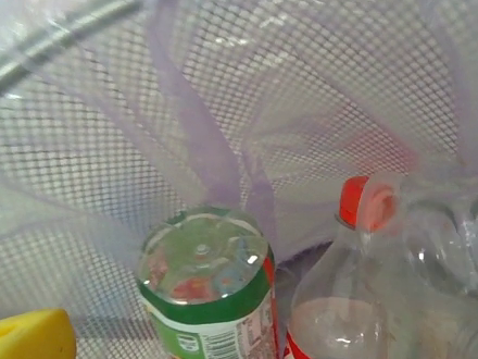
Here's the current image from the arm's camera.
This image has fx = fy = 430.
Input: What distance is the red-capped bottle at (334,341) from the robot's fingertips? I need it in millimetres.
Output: 125 mm
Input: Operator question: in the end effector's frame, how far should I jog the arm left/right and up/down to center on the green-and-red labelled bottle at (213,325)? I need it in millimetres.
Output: Left by 26 mm, then down by 64 mm
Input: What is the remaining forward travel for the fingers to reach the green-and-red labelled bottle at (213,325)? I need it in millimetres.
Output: 62 mm
